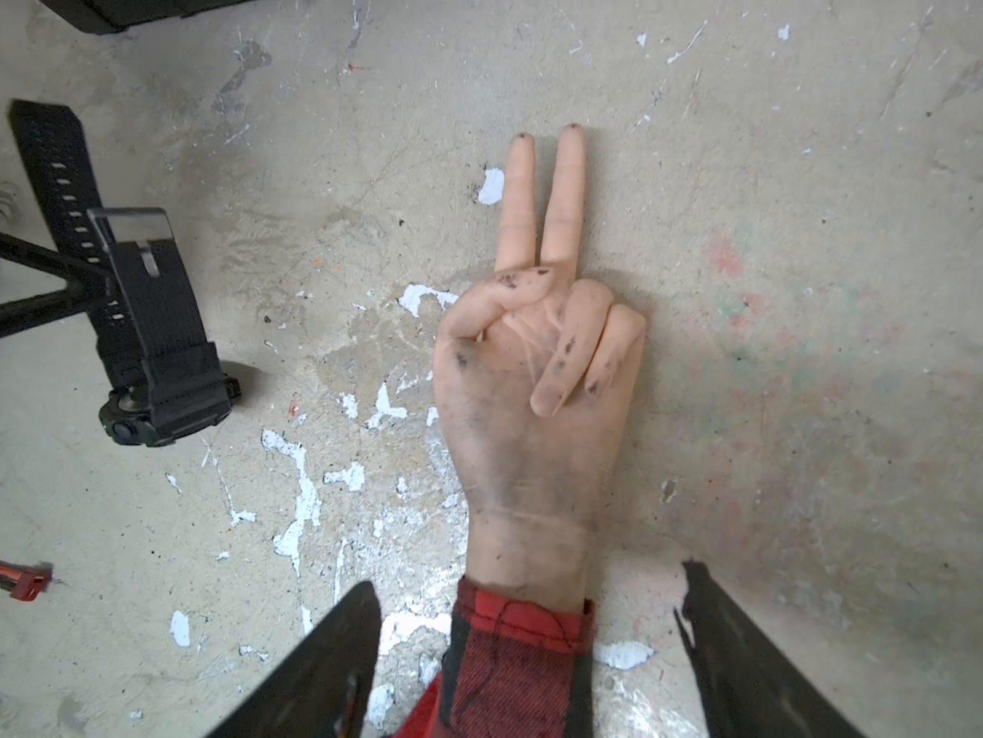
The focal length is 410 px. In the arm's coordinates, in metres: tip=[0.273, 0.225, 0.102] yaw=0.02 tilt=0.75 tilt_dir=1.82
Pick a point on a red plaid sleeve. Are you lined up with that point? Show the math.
Red plaid sleeve: pixel (513, 665)
Going straight down, the gripper lands at: (565, 563)
Error right in the picture ~ -0.016 m
Error up in the picture ~ -0.028 m
Picture right, in the arm's axes = (cos(yaw), sin(yaw)) = (cos(0.02), sin(0.02)) = (1.000, 0.020)
Picture up, in the arm's axes = (-sin(yaw), cos(yaw)) = (-0.020, 1.000)
Move = error right * picture right + error up * picture up = -0.016 * (1.000, 0.020) + (-0.028) * (-0.020, 1.000) = (-0.015, -0.028) m
Target = tip + move = (0.273, 0.225) + (-0.015, -0.028) = (0.258, 0.197) m
Distance to move = sqrt((-0.015)**2 + (-0.028)**2) = 0.032 m
Lined up (within 0.02 m)? 0.032 >= 0.02, so no
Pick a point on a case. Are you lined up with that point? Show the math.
Case: pixel (153, 410)
Going straight down, the gripper lands at: (565, 563)
Error right in the picture ~ -0.183 m
Error up in the picture ~ 0.054 m
Picture right, in the arm's axes = (cos(yaw), sin(yaw)) = (cos(0.02), sin(0.02)) = (1.000, 0.020)
Picture up, in the arm's axes = (-sin(yaw), cos(yaw)) = (-0.020, 1.000)
Move = error right * picture right + error up * picture up = -0.183 * (1.000, 0.020) + 0.054 * (-0.020, 1.000) = (-0.184, 0.050) m
Target = tip + move = (0.273, 0.225) + (-0.184, 0.050) = (0.089, 0.275) m
Distance to move = sqrt((-0.184)**2 + 0.050**2) = 0.191 m
Lined up (within 0.02 m)? 0.191 >= 0.02, so no
